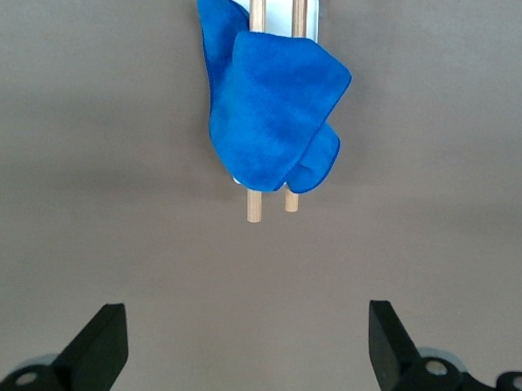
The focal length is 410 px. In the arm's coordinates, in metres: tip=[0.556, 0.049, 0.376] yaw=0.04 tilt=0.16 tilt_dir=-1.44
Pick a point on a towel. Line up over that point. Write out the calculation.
Towel: pixel (276, 86)
Where the gripper would land: (261, 158)
Gap right in the picture ≈ 0.016 m
Gap up in the picture ≈ 0.068 m
Picture right, in the arm's axes = (cos(yaw), sin(yaw)) = (cos(0.04), sin(0.04)) = (0.999, 0.040)
Picture up, in the arm's axes = (-sin(yaw), cos(yaw)) = (-0.040, 0.999)
Move = gap right × picture right + gap up × picture up = 0.016 × (0.999, 0.040) + 0.068 × (-0.040, 0.999) = (0.013, 0.069) m
New position = tip + move = (0.556, 0.049) + (0.013, 0.069) = (0.569, 0.118) m
Distance to move = √(0.013² + 0.069²) = 0.070 m
Lined up already (within 0.02 m)? 0.070 ≥ 0.02, so no
